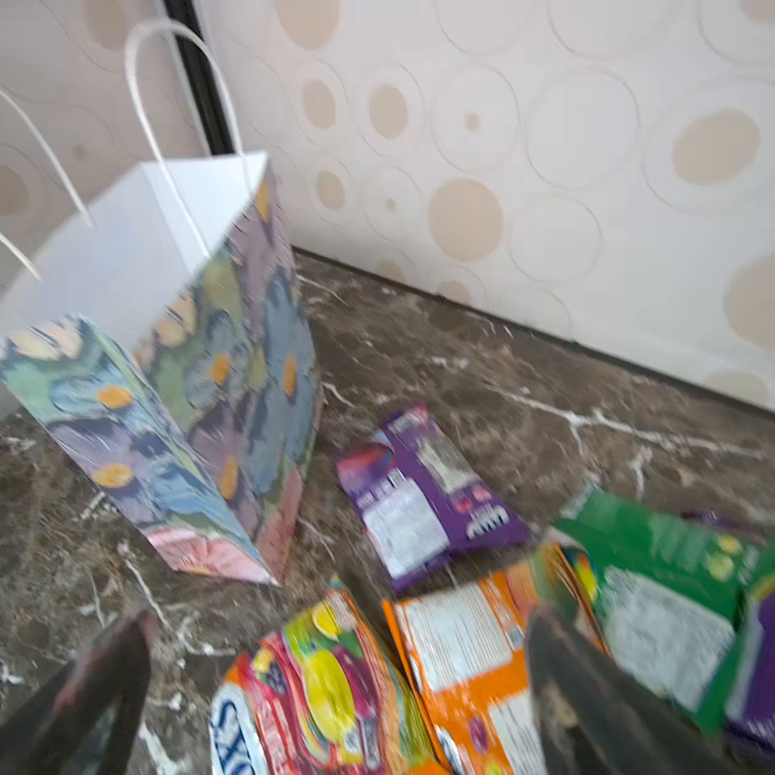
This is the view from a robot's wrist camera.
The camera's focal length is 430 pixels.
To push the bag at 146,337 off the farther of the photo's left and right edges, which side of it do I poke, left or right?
left
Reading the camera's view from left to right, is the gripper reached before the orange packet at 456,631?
yes
